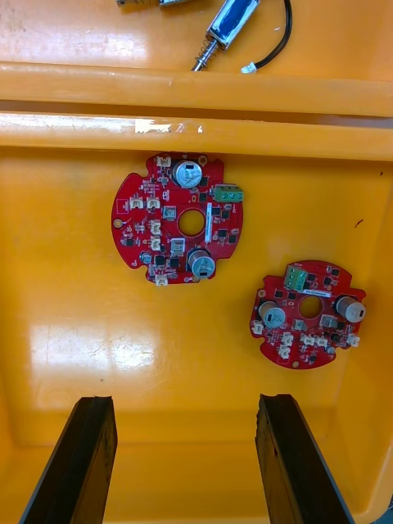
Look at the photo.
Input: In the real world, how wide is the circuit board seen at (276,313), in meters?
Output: Approx. 0.089 m.
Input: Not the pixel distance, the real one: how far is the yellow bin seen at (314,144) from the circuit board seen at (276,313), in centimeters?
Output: Approx. 12.4 cm.
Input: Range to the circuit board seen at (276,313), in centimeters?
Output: Approx. 23.2 cm.
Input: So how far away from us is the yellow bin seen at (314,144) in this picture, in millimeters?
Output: Approx. 155 mm.
